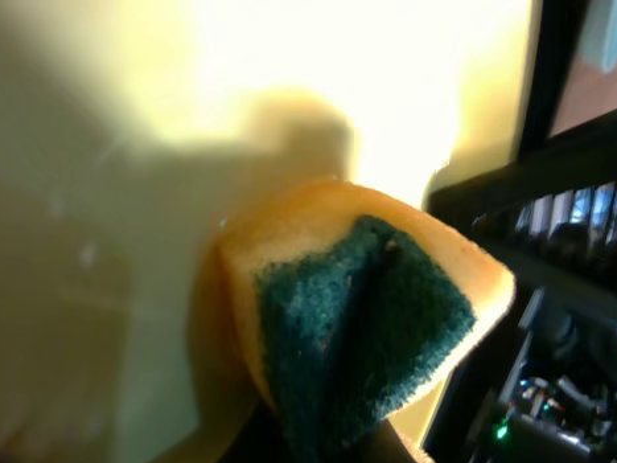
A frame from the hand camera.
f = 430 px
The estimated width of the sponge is 4.4 cm.
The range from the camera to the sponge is 7.5 cm.
